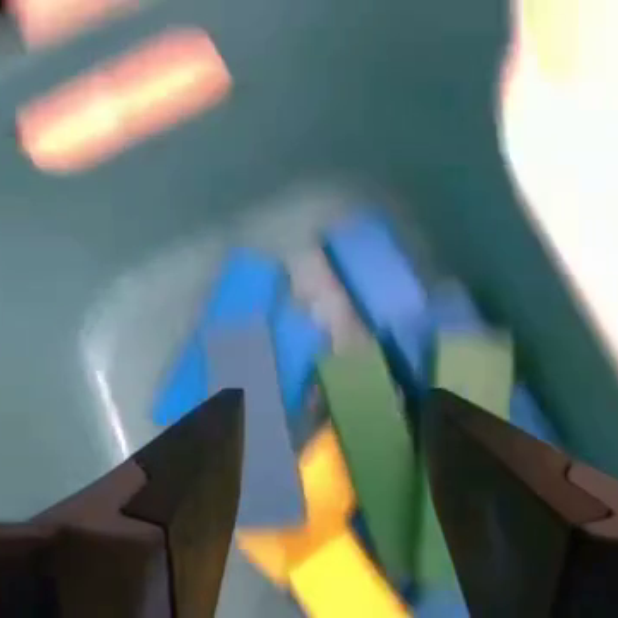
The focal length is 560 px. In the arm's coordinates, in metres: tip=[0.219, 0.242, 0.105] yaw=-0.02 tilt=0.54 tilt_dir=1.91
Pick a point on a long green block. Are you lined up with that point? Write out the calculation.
Long green block: pixel (357, 387)
Spot straight below the gripper: (360, 398)
Error right in the picture ≈ -0.001 m
Error up in the picture ≈ 0.004 m
Picture right, in the arm's axes = (cos(yaw), sin(yaw)) = (cos(-0.02), sin(-0.02)) = (1.000, -0.020)
Picture up, in the arm's axes = (-sin(yaw), cos(yaw)) = (0.020, 1.000)
Move = error right × picture right + error up × picture up = -0.001 × (1.000, -0.020) + 0.004 × (0.020, 1.000) = (-0.001, 0.004) m
New position = tip + move = (0.219, 0.242) + (-0.001, 0.004) = (0.218, 0.246) m
Distance to move = √((-0.001)² + 0.004²) = 0.004 m
Lined up (within 0.02 m)? 0.004 < 0.02, so yes
